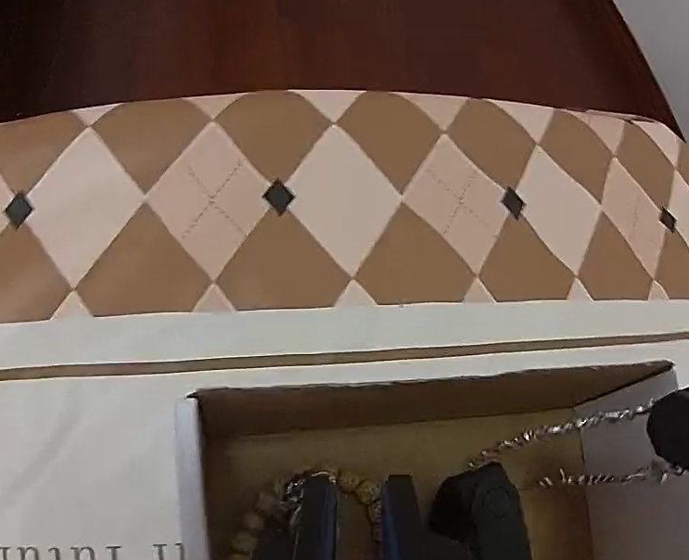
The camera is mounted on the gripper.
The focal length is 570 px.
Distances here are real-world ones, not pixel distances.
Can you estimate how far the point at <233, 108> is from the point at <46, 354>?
145mm
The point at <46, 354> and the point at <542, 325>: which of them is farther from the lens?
the point at <542, 325>
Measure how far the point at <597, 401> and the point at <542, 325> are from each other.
48mm
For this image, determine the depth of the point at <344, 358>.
235mm
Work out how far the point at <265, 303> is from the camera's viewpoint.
237mm
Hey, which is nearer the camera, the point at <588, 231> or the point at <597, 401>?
the point at <597, 401>
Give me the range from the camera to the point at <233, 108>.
270mm
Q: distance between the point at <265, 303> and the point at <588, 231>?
181mm
